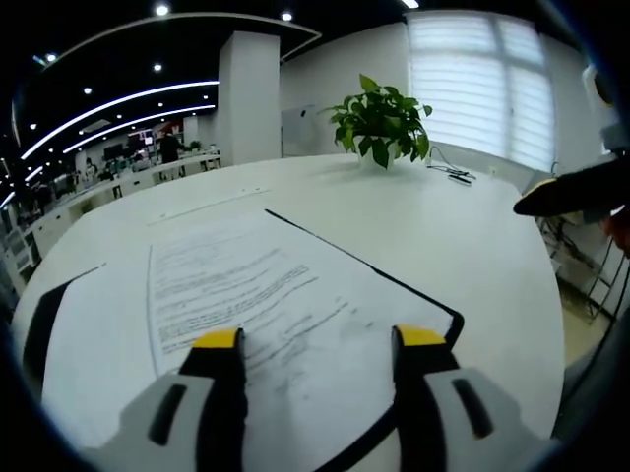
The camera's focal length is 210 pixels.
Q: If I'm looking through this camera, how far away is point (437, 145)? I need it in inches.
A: 71.0 in.
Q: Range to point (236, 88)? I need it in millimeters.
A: 1997 mm.
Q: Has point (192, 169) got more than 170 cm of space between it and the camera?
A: Yes.
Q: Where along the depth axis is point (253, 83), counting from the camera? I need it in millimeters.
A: 2096 mm.
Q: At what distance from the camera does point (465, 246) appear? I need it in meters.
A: 0.227 m.
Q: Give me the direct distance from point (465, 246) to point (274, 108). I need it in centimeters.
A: 298.6 cm.
